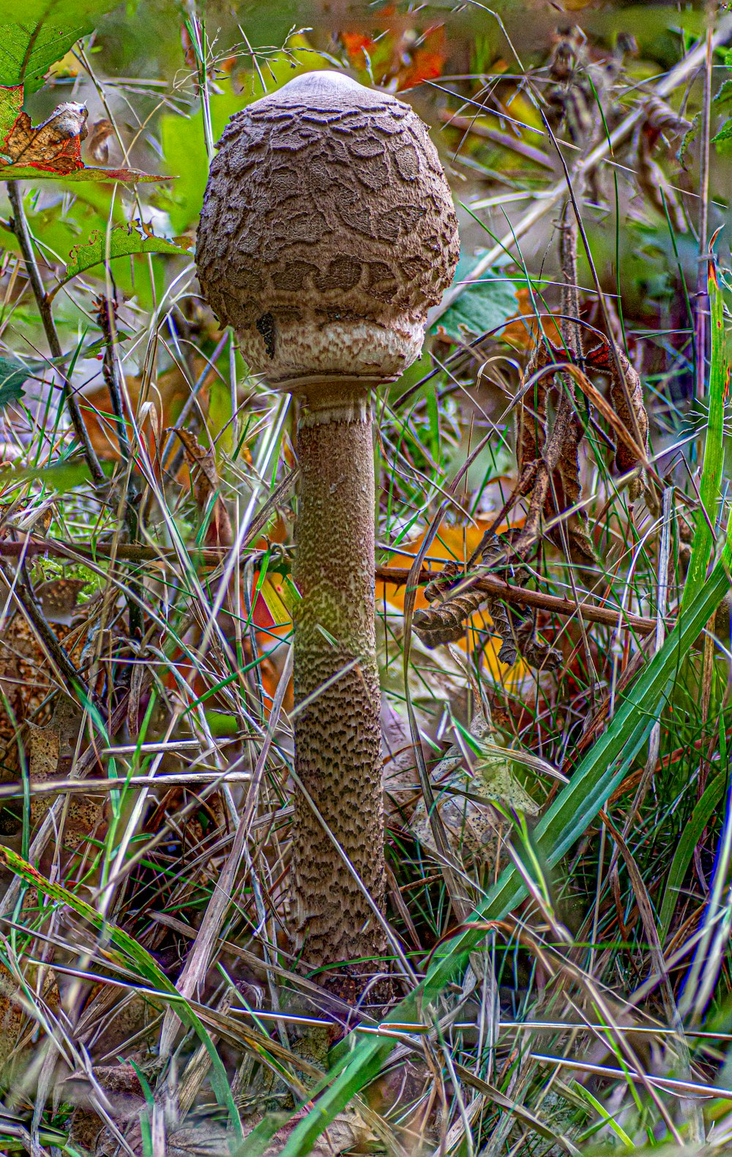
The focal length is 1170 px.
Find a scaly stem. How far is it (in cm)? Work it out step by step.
Location: (339, 689)
Endpoints: (334, 388), (339, 994)
Apparent size = sqrt((339 - 334)**2 + (994 - 388)**2) = 606 px
True size ~ 15.1 cm
Distance = focal length * true size / apparent size = 1170 * 15.1 / 606 = 29.2 cm
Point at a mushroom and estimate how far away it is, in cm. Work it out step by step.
Location: (329, 342)
Endpoints: (329, 71), (342, 994)
Apparent size = sqrt((342 - 329)**2 + (994 - 71)**2) = 923 px
True size ~ 21.3 cm
Distance = focal length * true size / apparent size = 1170 * 21.3 / 923 = 27.0 cm
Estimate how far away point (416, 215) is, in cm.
26.2
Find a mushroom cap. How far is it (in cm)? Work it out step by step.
Location: (327, 230)
Endpoints: (325, 71), (327, 374)
Apparent size = sqrt((327 - 325)**2 + (374 - 71)**2) = 303 px
True size ~ 6.8 cm
Distance = focal length * true size / apparent size = 1170 * 6.8 / 303 = 26.3 cm
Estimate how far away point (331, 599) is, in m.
0.292
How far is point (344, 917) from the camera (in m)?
0.283
